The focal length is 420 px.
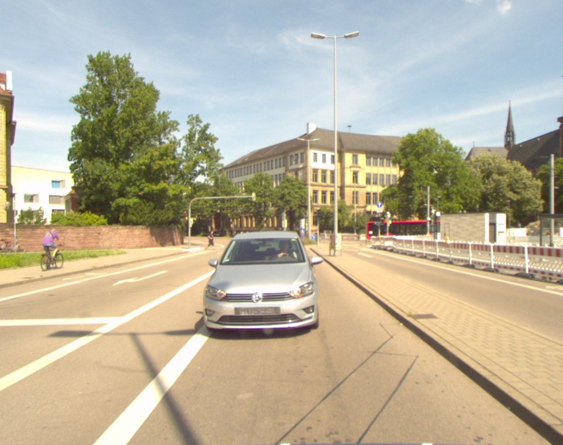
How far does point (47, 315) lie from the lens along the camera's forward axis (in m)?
9.19

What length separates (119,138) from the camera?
49811 mm

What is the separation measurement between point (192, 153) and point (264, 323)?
46544mm

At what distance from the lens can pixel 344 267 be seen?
17.1 m

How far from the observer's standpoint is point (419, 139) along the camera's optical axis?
250 feet

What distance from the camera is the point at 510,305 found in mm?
9280

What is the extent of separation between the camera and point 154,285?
46.2 ft

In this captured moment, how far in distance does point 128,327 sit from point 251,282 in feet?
9.68

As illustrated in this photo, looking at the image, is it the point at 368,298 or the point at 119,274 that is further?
the point at 119,274

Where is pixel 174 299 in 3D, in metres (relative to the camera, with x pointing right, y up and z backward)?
(-2.77, -2.01, -10.85)

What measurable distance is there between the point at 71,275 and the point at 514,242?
102 feet

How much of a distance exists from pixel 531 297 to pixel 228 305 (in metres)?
8.41

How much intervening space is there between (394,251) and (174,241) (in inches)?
1079

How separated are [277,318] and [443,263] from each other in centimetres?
1779

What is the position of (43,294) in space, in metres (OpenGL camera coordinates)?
(-7.08, -2.16, -12.52)

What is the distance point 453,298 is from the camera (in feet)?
32.3

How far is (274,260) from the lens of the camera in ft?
30.0

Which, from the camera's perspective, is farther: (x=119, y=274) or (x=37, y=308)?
(x=119, y=274)

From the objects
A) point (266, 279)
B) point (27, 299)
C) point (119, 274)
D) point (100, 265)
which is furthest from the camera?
point (100, 265)

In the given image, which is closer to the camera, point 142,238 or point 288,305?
point 288,305

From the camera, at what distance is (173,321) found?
8188 millimetres

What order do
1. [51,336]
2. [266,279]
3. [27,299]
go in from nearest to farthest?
[266,279], [51,336], [27,299]

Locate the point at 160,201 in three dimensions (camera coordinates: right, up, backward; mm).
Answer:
(-12937, 2233, -45393)
